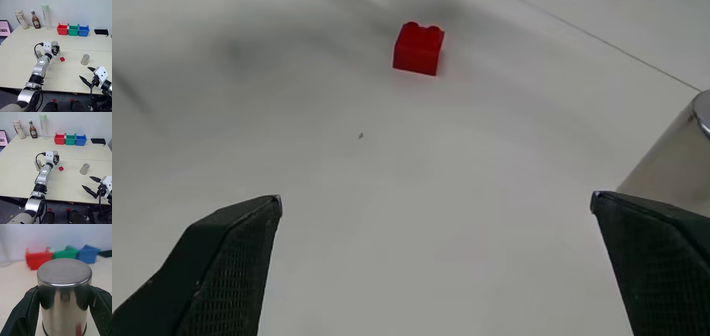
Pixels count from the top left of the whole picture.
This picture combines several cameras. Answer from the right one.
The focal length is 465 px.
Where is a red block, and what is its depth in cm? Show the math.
Location: (419, 48)
Endpoints: (395, 43), (439, 52)
Span in the image = √((439 − 395)² + (52 − 43)²) = 45 px
Physical span ≈ 3.0 cm
Distance from the camera = focal length × physical span / span in the image = 465 × 3.0 / 45 = 31.0 cm
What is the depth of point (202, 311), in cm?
6.4
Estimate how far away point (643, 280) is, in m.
0.083
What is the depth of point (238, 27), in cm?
34.5
